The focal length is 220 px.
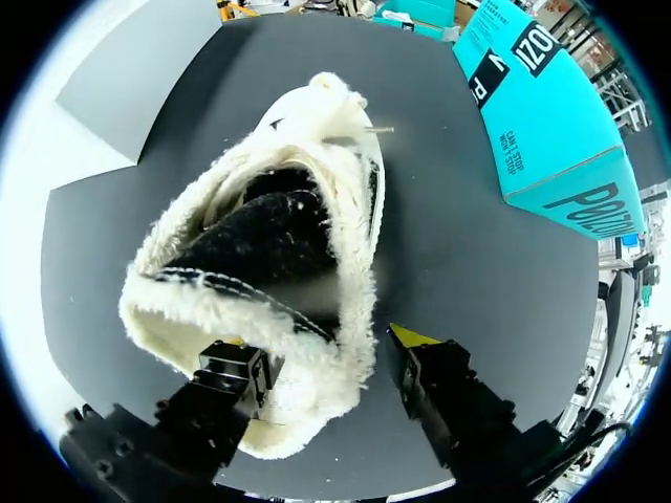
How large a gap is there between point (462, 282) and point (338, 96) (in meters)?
0.168

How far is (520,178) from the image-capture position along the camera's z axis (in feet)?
0.488

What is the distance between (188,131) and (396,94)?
0.707 feet

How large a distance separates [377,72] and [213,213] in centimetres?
23.2

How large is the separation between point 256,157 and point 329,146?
31 mm

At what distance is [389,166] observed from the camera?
17.2 cm

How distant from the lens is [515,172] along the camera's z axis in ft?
0.508

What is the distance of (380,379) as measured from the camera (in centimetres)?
15.3

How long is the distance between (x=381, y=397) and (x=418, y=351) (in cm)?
11.2

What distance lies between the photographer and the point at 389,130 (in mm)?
174

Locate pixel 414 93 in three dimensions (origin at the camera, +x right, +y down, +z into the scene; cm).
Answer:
(8.3, -16.8, 18.5)

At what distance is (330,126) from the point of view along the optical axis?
0.291 ft

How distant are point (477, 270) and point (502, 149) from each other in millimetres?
134

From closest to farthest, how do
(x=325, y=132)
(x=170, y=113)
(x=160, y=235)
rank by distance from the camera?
(x=160, y=235)
(x=325, y=132)
(x=170, y=113)

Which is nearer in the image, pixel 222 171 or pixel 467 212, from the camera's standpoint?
pixel 222 171

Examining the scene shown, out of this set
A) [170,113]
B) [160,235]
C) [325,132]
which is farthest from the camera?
[170,113]

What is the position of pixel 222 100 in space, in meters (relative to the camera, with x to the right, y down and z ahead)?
(-0.118, -0.153, 0.166)

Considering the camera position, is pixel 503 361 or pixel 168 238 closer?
pixel 168 238

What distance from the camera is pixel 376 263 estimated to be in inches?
6.40

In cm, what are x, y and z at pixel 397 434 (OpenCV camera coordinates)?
(5.7, 17.5, 14.8)

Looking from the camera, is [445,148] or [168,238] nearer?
[168,238]

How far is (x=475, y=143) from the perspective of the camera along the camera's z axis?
0.609ft

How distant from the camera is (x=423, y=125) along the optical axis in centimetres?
18.0
